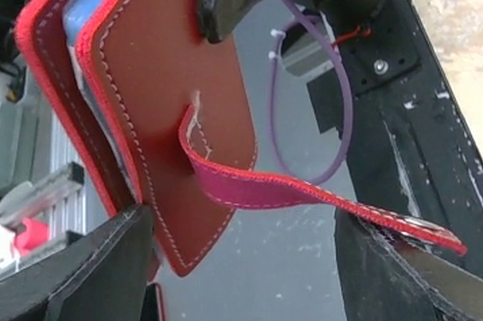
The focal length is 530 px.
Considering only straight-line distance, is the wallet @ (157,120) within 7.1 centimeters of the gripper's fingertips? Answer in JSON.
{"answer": true}
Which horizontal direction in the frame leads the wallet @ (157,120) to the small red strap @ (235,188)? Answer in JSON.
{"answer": "right"}
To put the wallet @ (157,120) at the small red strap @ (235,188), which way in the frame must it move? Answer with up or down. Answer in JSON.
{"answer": "down"}
